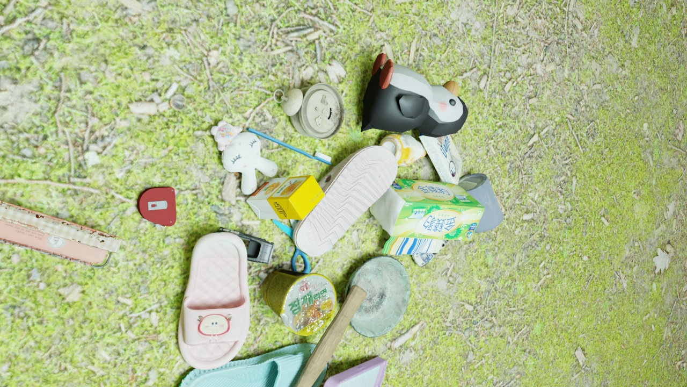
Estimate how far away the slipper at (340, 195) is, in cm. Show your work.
Opposite edges: (387, 149), (295, 245)
Physical size across the line of sight ≈ 23.6 cm
Size in the image = √((387 − 295)² + (245 − 149)²) = 133 px
Focal length ≈ 490 px
Depth = focal length × physical size ÷ size in the image = 490 × 23.6 ÷ 133 = 86.9 cm
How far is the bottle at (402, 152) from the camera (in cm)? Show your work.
Opposite edges: (390, 133), (415, 161)
Physical size across the line of sight ≈ 7.1 cm
Size in the image = √((415 − 390)² + (161 − 133)²) = 38 px
Depth = focal length × physical size ÷ size in the image = 490 × 7.1 ÷ 38 = 91.6 cm
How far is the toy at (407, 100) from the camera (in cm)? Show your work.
Opposite edges: (362, 109), (467, 109)
Physical size across the line of sight ≈ 19.2 cm
Size in the image = 467 − 362 = 105 px
Depth = focal length × physical size ÷ size in the image = 490 × 19.2 ÷ 105 = 89.6 cm
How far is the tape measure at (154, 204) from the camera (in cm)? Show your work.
Opposite edges: (137, 206), (176, 206)
Physical size across the line of sight ≈ 5.7 cm
Size in the image = 176 − 137 = 39 px
Depth = focal length × physical size ÷ size in the image = 490 × 5.7 ÷ 39 = 71.6 cm
